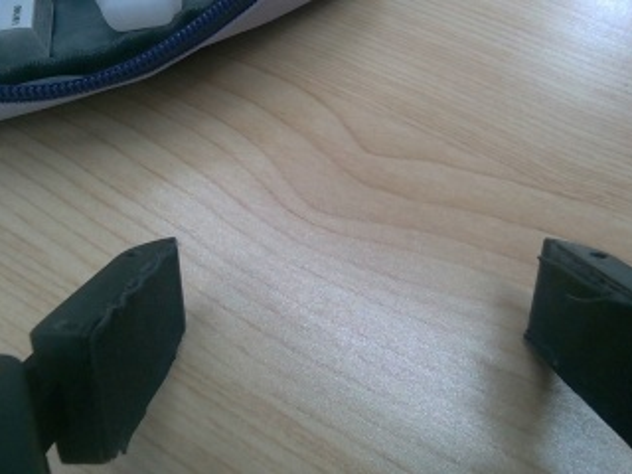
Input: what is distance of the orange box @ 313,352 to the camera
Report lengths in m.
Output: I can't tell, because I don't see any orange box.
Input: How far back from the lens is the spot at pixel 176,89? Report lengths in m.
Output: About 0.138 m from the camera.
Input: Work out how far the spot at pixel 623,342 is from the camera's viewpoint. Report lengths in m.
Output: Looks like 0.066 m.
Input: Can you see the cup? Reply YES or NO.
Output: NO
